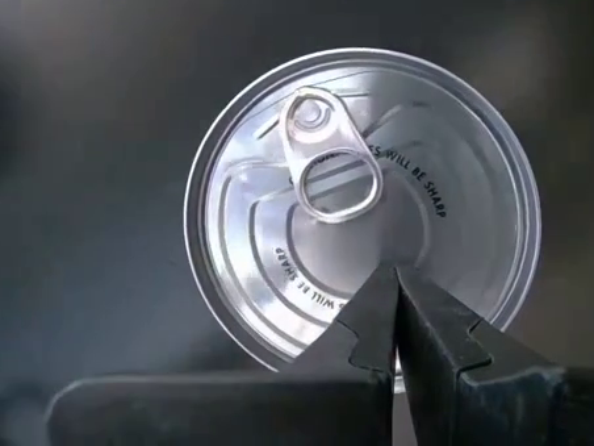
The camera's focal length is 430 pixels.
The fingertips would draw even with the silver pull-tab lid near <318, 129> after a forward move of 0.022 metres.
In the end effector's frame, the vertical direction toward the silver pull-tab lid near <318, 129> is up.
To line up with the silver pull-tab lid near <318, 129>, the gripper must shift left.
